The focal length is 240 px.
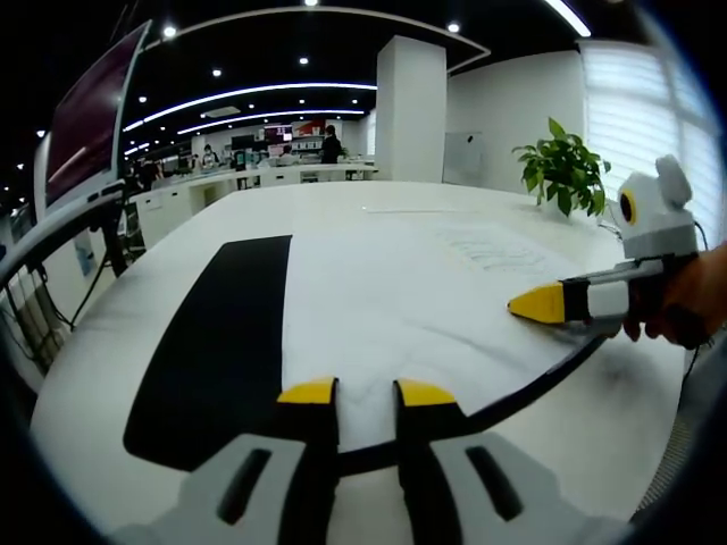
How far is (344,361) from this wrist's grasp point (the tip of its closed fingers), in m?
0.025

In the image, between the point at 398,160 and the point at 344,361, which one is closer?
the point at 344,361

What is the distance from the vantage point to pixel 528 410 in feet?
0.318

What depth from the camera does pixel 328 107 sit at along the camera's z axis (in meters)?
5.668

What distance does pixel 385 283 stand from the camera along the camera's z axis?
0.700 feet

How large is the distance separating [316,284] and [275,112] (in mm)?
7234

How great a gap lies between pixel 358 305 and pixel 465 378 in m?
0.098

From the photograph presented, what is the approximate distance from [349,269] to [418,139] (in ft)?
9.423

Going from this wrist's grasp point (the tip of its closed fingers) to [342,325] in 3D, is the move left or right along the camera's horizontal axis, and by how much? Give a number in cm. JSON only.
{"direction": "left", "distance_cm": 2.0}

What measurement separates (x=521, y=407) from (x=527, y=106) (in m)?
3.253

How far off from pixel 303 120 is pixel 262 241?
7470 mm

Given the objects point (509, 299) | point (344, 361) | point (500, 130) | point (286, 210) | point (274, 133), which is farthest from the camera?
point (274, 133)

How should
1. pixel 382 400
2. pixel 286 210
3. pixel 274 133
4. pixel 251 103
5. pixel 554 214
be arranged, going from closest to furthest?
1. pixel 382 400
2. pixel 286 210
3. pixel 554 214
4. pixel 274 133
5. pixel 251 103

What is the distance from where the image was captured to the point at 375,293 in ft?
0.654

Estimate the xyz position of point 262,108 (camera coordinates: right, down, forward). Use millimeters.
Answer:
(-2878, -4561, 5058)

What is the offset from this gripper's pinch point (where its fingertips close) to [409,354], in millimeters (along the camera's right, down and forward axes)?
(23, -8, 22)

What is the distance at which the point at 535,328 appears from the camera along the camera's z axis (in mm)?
146

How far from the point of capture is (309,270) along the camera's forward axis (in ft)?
0.787

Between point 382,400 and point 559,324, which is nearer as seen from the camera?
point 382,400

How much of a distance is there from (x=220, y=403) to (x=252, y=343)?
0.172 feet

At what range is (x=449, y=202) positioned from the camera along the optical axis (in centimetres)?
63.7

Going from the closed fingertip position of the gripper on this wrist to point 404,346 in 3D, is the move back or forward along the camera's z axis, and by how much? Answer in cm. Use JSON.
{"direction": "forward", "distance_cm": 2.8}

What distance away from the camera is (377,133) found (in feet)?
9.236

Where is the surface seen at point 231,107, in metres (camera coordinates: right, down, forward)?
(-3.364, -4.104, 4.182)

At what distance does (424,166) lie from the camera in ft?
8.962

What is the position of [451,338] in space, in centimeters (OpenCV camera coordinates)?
(5.6, 4.4, 14.7)
